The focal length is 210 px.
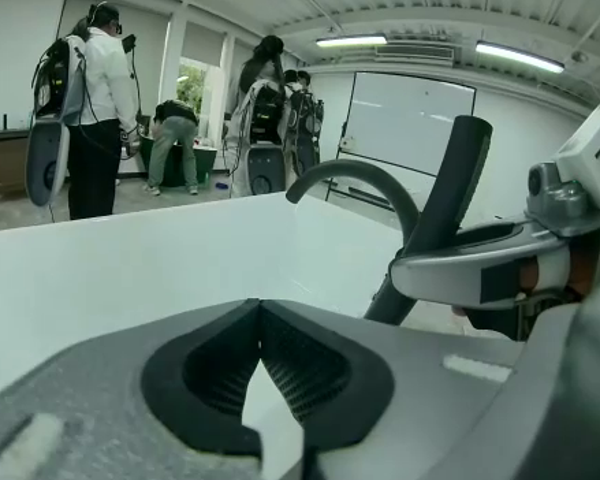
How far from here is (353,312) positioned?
1.007m

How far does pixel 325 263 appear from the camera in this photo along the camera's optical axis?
3.517 feet

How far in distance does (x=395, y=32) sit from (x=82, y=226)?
3.995 meters

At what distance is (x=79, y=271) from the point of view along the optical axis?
1.285 ft

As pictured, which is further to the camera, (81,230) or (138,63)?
(138,63)

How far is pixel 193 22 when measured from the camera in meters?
1.692

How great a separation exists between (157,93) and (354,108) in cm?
263.1

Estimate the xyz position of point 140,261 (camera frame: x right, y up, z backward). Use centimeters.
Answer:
(-51.2, -9.2, -55.7)

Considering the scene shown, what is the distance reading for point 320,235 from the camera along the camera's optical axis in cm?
108.0

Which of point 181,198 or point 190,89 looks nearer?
point 181,198

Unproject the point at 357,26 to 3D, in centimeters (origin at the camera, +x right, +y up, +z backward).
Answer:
(101.6, 295.8, -205.2)

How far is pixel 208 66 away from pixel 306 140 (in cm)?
237.5

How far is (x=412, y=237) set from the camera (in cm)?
14.3

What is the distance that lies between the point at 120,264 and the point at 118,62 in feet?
2.997

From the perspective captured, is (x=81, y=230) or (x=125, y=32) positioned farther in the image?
(x=125, y=32)

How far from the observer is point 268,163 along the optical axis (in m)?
1.288

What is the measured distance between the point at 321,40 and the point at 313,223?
316.1cm

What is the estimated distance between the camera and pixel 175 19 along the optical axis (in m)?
1.457

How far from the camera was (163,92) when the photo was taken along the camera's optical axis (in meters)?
1.939

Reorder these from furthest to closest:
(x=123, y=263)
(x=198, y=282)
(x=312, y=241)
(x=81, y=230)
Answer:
(x=312, y=241) > (x=198, y=282) > (x=123, y=263) > (x=81, y=230)

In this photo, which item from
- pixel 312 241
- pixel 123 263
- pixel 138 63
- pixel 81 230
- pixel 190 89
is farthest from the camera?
pixel 190 89

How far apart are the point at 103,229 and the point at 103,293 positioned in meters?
0.211

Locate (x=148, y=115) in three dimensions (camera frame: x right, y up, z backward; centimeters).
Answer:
(-208.9, 170.8, -204.9)
